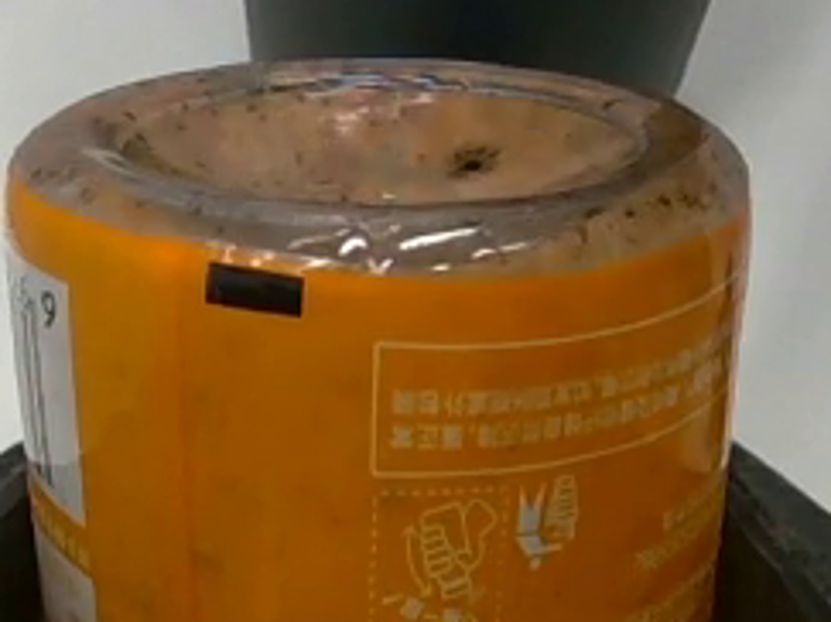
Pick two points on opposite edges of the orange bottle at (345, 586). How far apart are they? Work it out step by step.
True span ≈ 5.6 cm
Edge pixels: (42, 586), (713, 586)
Apparent span = 713 - 42 = 671 px
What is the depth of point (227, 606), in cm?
9.9
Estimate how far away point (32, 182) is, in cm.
10.0
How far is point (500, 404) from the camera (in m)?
0.094
